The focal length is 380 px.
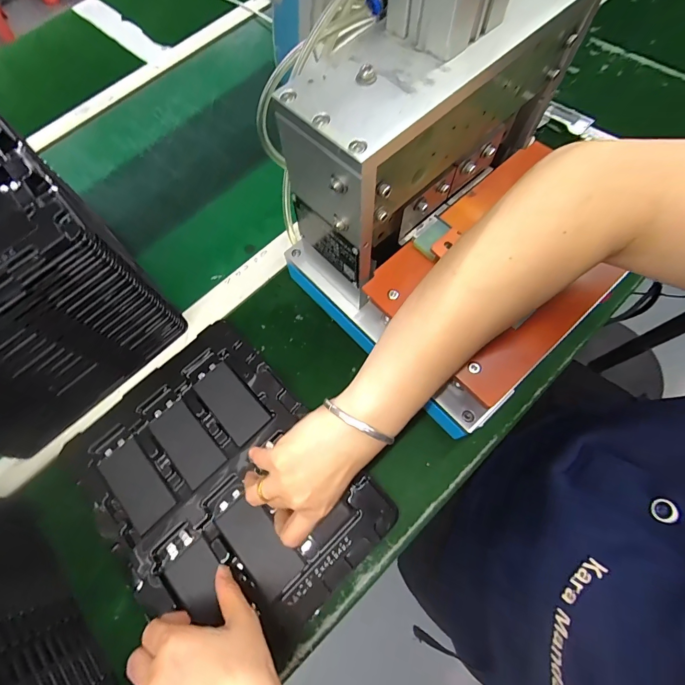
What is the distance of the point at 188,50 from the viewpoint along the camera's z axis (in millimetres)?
602

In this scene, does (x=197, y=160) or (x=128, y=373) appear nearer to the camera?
(x=128, y=373)

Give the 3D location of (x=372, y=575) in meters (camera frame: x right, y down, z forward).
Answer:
(0.024, 0.206, 0.354)

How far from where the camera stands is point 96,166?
524mm

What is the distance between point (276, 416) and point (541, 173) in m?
0.300

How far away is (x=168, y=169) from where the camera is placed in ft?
1.709

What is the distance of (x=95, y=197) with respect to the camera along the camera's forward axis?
516 millimetres

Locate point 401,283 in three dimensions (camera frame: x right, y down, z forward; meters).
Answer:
(0.048, -0.051, 0.324)

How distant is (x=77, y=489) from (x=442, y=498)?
0.353 m

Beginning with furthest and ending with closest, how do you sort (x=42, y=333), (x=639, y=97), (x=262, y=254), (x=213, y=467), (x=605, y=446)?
1. (x=639, y=97)
2. (x=262, y=254)
3. (x=213, y=467)
4. (x=42, y=333)
5. (x=605, y=446)

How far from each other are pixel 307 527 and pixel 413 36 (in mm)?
346

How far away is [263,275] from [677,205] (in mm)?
368

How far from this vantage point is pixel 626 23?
589mm

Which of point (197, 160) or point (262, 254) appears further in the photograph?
point (197, 160)

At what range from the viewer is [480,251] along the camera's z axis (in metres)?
0.251

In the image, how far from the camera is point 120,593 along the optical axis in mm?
347

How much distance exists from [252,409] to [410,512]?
0.179 m

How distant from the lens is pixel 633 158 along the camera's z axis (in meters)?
0.232

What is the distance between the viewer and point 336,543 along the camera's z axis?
34.5cm

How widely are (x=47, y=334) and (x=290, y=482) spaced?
0.770 feet

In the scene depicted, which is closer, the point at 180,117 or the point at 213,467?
the point at 213,467

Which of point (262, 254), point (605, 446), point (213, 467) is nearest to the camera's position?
point (605, 446)

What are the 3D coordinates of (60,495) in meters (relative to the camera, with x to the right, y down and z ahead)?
(-0.276, 0.148, 0.357)
